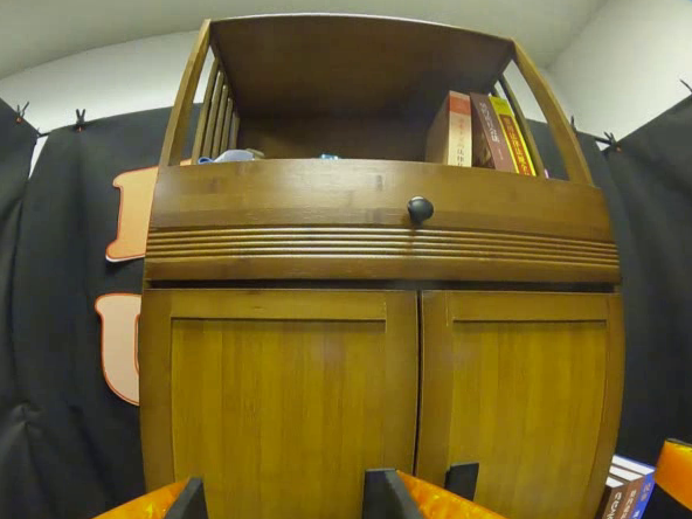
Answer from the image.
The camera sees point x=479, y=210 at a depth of 41.8 cm.
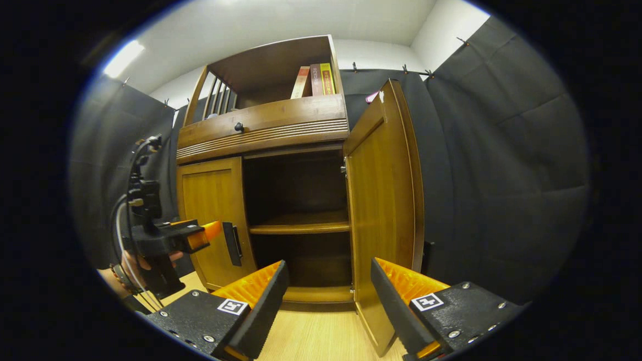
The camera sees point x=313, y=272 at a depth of 65.5 cm.
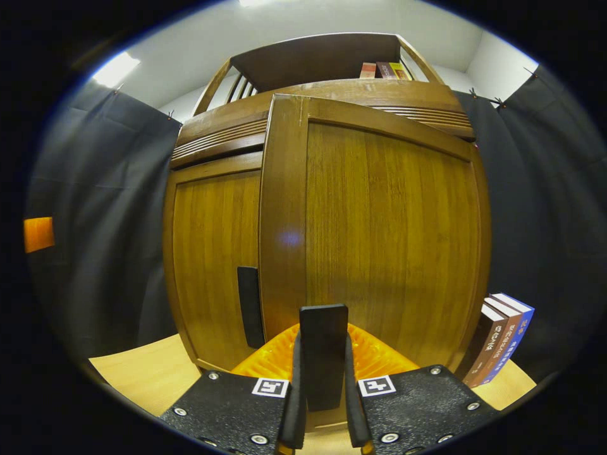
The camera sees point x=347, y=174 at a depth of 17.3 cm.
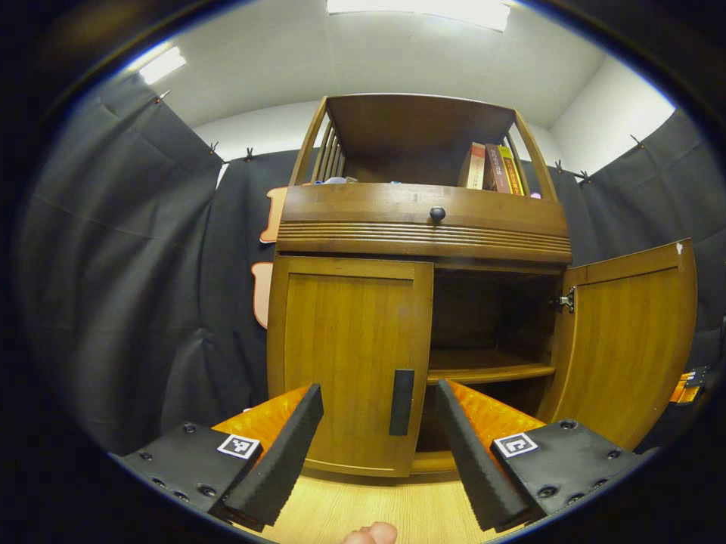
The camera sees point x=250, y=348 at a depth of 93.4 cm.
